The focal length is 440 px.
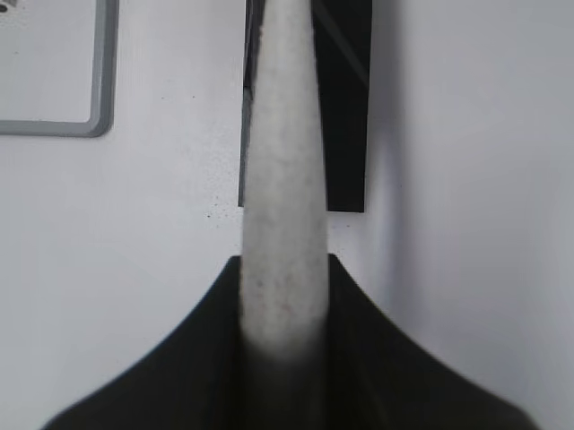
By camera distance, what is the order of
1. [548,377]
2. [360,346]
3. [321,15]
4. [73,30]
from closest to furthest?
[360,346]
[321,15]
[548,377]
[73,30]

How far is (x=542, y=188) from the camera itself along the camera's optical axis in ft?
0.857

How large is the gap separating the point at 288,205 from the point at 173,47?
23.5cm

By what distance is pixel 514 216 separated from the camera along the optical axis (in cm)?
26.3

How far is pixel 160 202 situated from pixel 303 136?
0.708 feet

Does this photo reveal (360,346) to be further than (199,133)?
No

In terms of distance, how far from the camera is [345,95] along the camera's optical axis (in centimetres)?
26.9

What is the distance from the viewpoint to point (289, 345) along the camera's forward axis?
0.285ft

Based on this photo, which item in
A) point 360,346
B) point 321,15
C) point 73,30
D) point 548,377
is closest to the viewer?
point 360,346

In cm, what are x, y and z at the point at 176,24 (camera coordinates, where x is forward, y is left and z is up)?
(28.7, 7.3, 11.3)

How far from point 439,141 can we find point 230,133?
130mm

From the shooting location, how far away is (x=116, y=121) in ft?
0.955

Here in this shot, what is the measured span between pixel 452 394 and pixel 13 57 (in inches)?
13.09

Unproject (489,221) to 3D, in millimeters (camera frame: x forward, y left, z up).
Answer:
(264, -120, -14)

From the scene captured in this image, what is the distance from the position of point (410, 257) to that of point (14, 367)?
27.0 cm

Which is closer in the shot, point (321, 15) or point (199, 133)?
point (321, 15)

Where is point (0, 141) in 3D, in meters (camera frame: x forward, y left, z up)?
(0.298, 0.194, 0.039)

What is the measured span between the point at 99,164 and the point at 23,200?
5.7 cm

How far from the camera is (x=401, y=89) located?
10.65 inches

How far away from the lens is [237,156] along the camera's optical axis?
28.2 centimetres

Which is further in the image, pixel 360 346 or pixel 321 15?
pixel 321 15

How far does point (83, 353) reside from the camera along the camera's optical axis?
0.292m

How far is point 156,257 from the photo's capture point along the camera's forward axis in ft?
0.942
